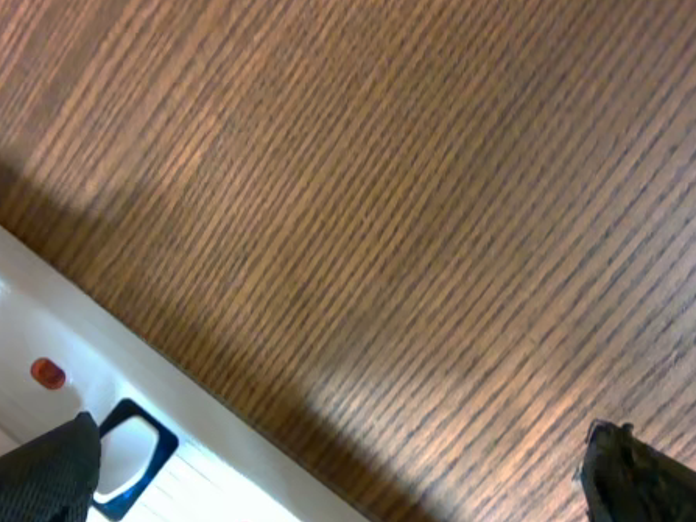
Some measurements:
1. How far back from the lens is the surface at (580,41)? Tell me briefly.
Roughly 0.103 metres.
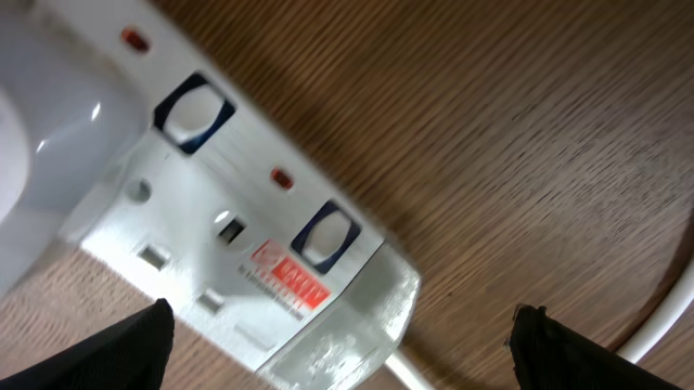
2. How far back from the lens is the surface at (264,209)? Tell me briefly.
Roughly 0.108 metres.
